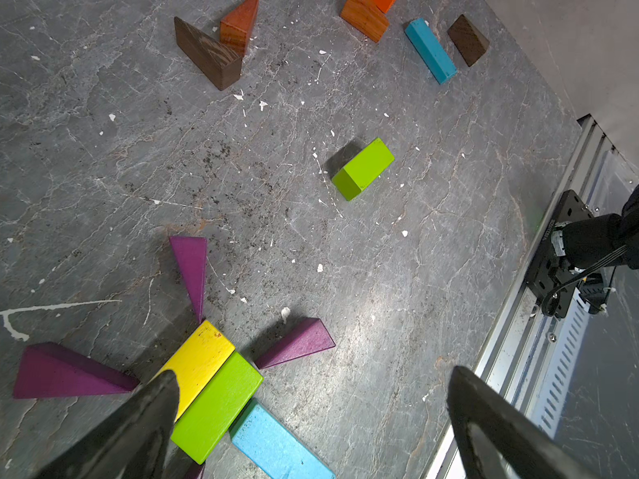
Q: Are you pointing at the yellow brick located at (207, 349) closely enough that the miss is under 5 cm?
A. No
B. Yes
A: A. No
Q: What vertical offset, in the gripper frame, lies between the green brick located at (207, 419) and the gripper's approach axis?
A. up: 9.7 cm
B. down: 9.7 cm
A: B. down: 9.7 cm
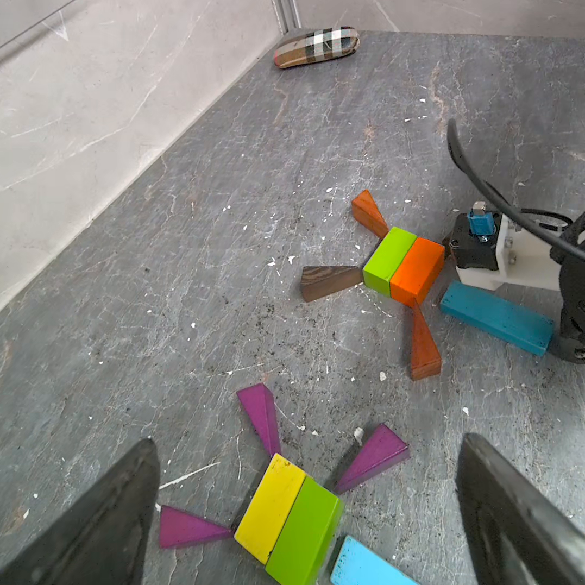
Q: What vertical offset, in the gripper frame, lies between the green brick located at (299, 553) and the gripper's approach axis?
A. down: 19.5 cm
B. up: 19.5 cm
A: A. down: 19.5 cm
